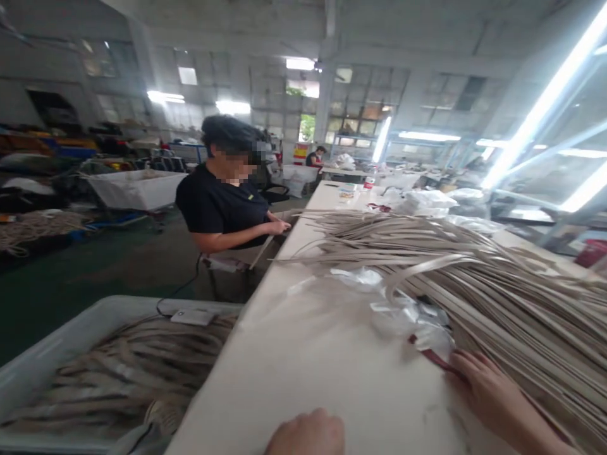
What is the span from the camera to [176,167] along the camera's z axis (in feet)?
14.434

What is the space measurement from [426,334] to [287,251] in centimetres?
48.5

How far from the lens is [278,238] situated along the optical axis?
1.139m

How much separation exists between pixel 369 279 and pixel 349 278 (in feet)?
0.161

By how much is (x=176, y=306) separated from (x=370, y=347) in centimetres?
85.0

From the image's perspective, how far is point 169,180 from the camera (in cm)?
214.5

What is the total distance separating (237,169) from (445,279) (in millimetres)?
939

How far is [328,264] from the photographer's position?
1.992 feet

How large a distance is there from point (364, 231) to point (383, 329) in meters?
0.421

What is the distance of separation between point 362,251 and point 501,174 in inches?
59.11

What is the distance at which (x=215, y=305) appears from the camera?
0.920 m

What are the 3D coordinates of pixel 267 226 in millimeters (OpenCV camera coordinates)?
(-154, -3, 889)

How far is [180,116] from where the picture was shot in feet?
26.044

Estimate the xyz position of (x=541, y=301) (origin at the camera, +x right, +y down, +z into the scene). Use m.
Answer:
(0.577, 0.239, 0.428)

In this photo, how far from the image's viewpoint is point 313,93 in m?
7.465

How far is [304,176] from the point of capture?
14.192 ft

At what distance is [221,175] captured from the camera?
0.806 meters

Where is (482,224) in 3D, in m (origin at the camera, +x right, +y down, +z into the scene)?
(1.042, -0.024, 1.066)
